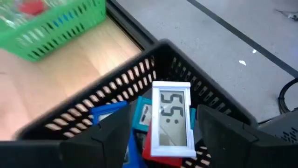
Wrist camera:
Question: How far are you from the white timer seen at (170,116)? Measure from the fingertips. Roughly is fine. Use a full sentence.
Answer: Measured from the fingertips, the white timer seen at (170,116) is 2 centimeters away.

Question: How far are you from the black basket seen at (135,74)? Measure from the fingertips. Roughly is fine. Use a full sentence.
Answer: Measured from the fingertips, the black basket seen at (135,74) is 6 centimeters away.

